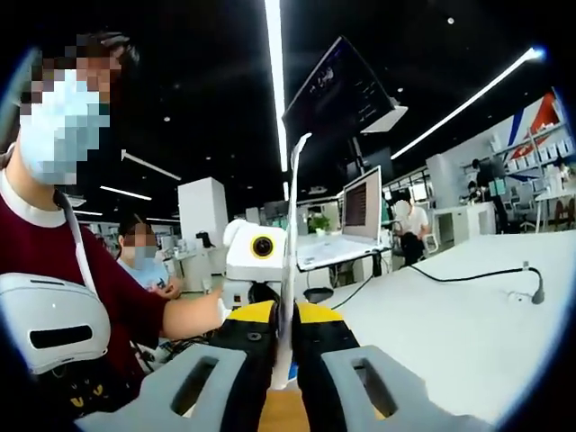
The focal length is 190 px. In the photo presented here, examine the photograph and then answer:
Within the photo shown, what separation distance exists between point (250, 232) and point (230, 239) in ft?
0.103

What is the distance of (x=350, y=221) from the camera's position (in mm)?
746

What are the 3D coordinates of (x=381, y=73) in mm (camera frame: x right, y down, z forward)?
(1478, -2207, 2010)

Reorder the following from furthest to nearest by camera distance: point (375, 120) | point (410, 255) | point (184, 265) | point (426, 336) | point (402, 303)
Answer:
1. point (184, 265)
2. point (410, 255)
3. point (375, 120)
4. point (402, 303)
5. point (426, 336)

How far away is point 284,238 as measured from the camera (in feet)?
0.674

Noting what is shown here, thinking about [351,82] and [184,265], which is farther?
[184,265]

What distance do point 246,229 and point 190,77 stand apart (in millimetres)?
2736

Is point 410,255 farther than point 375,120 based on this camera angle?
Yes

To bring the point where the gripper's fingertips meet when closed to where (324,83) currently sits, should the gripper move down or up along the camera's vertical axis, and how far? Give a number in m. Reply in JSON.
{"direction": "up", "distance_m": 0.575}

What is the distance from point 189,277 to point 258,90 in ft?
11.027

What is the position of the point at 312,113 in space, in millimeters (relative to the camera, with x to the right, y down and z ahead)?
(120, -444, 727)

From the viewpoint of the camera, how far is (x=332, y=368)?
0.158 ft

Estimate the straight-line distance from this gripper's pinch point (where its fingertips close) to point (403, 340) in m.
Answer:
0.254

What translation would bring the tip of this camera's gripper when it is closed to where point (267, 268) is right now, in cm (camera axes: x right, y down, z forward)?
(-3.0, 0.0, 7.0)

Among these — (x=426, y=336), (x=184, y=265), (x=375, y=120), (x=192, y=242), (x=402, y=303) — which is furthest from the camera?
(x=192, y=242)

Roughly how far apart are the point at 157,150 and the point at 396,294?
428.2 centimetres

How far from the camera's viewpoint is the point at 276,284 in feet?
0.648

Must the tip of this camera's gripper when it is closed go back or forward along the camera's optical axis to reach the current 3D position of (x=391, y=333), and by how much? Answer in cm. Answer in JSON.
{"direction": "forward", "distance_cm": 12.4}

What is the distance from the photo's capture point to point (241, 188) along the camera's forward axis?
5314 millimetres

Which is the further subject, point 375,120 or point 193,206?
point 193,206

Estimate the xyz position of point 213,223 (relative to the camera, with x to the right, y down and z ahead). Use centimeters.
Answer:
(-162.2, 15.4, 411.9)

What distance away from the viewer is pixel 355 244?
2.092ft

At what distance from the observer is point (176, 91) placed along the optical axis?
1938mm

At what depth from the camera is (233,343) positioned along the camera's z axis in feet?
0.210

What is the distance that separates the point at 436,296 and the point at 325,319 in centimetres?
42.1

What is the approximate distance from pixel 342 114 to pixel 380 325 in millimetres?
642

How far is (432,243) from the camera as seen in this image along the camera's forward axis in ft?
6.039
